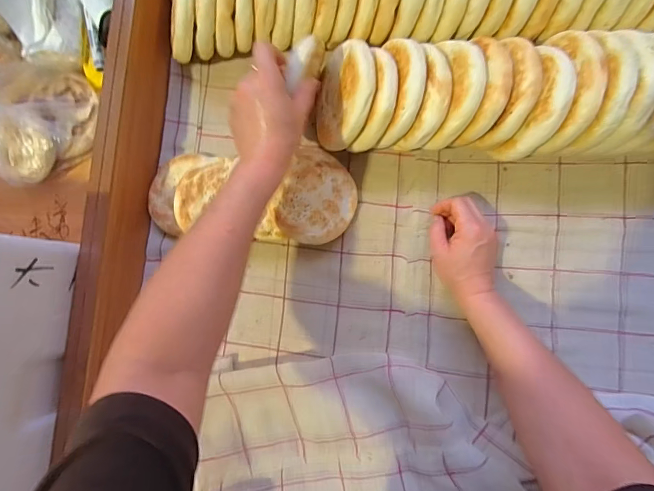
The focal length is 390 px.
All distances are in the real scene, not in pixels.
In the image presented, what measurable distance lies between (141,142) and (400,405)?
18.97 inches

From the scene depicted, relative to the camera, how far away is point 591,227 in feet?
1.553

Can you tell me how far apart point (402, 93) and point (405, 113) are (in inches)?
0.84

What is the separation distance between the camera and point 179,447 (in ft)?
0.850

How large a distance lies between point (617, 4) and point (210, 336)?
0.523 m

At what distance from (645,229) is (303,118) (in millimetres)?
426

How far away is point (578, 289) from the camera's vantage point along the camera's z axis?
46.9 cm

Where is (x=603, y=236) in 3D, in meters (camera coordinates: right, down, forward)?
(0.338, -0.011, 0.470)

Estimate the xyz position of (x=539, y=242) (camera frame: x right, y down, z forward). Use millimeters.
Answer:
(267, -4, 482)

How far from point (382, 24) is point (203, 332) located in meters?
0.400

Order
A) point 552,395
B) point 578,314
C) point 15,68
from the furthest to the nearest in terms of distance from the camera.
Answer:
point 15,68
point 578,314
point 552,395

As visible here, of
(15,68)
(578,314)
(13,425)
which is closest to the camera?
(13,425)

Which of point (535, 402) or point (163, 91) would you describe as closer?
point (535, 402)

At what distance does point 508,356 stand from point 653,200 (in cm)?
27.7

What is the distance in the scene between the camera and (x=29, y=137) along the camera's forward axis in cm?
54.7

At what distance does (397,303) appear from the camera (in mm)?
503

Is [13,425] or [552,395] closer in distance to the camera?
[552,395]

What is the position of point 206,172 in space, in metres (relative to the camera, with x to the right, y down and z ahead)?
(-0.157, -0.095, 0.506)

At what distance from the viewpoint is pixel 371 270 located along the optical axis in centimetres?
51.2

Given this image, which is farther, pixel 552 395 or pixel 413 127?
pixel 413 127

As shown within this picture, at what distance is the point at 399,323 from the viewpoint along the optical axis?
19.65 inches

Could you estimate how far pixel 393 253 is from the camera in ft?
1.672

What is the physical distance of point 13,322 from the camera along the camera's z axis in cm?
39.8
